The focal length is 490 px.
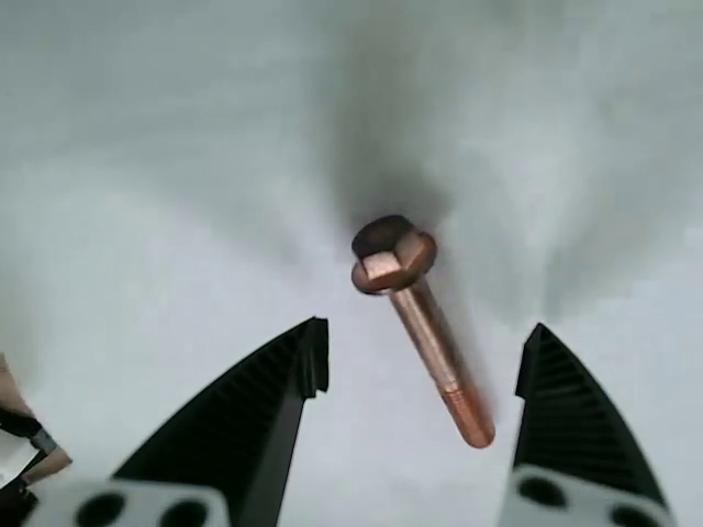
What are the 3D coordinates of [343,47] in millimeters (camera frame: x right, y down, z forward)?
(-2, -47, 110)

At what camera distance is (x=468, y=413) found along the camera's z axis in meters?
0.147

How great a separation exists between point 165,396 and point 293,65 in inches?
5.20

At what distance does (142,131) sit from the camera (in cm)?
13.6

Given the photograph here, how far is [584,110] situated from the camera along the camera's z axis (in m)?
0.104

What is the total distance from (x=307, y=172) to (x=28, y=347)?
0.468 feet

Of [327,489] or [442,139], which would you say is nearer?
[442,139]

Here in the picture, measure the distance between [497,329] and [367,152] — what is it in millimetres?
59

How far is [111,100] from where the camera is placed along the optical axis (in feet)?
0.438

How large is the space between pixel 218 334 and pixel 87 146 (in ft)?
0.223

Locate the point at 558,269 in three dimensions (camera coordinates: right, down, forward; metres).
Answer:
(0.049, 0.002, 0.119)

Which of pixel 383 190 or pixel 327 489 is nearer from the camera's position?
pixel 383 190

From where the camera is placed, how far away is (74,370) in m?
0.192

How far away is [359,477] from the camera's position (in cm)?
17.8

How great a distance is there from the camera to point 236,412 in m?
0.098

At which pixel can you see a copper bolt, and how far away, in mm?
[423,335], 133 mm

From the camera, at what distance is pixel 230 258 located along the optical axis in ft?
0.488

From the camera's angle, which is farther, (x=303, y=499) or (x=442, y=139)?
(x=303, y=499)
